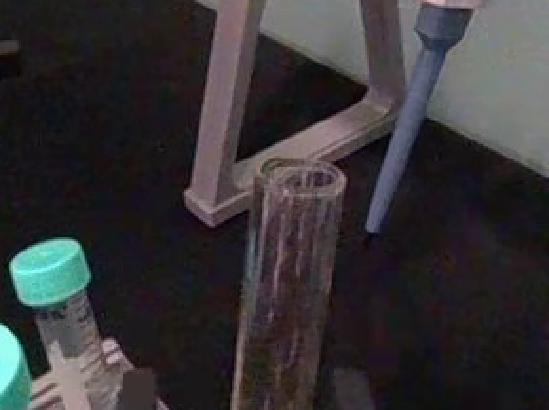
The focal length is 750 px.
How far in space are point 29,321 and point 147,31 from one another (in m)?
0.31

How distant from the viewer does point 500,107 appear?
17.89 inches

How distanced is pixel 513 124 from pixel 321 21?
6.48 inches

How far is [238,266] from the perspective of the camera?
39.0cm

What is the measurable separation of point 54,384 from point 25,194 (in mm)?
222

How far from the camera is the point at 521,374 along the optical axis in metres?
0.34

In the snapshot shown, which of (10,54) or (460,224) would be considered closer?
(10,54)

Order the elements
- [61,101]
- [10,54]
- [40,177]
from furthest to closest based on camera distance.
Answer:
[61,101] → [40,177] → [10,54]

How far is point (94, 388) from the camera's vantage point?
0.758 ft

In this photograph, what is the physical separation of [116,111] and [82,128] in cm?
2.9

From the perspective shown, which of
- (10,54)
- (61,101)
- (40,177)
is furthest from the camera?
(61,101)

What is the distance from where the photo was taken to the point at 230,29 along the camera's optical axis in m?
0.36

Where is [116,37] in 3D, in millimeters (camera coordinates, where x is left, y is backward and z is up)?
(127, -589, 136)

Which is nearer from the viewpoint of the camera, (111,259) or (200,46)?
(111,259)

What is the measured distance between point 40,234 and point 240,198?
4.40 inches

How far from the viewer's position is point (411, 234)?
40.9cm

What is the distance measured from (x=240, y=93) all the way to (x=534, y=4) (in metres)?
0.17

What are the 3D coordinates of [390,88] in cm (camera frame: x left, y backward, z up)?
(-7.1, -47.0, 7.3)

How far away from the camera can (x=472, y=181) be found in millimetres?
444

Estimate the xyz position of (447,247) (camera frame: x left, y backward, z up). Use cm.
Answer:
(-8.9, -39.9, -2.2)

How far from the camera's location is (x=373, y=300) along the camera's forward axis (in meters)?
0.37

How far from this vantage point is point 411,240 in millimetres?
405

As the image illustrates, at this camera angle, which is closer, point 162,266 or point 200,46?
point 162,266
